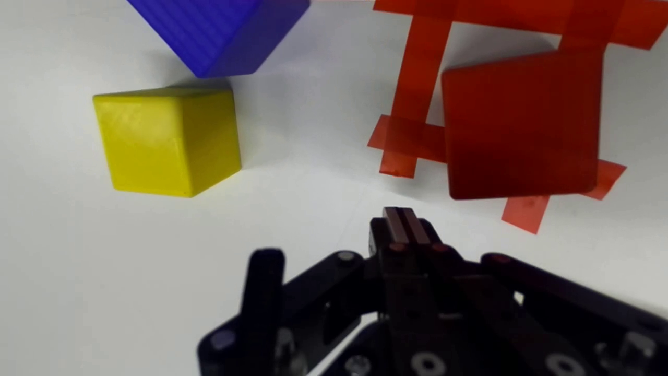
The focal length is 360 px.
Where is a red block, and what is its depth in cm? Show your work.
Pixel: (523, 101)
Edge pixels: (522, 57), (530, 195)
Apparent span = sqrt((530 - 522)^2 + (195 - 57)^2) = 138 px
Real span: about 4.9 cm
Distance = focal length * real span / apparent span = 360 * 4.9 / 138 = 12.8 cm
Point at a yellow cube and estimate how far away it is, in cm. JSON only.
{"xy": [168, 127], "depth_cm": 16.6}
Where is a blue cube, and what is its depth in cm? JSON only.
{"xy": [223, 34], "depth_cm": 14.4}
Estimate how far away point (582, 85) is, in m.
0.12
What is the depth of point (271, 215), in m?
0.23
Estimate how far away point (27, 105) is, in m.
0.25
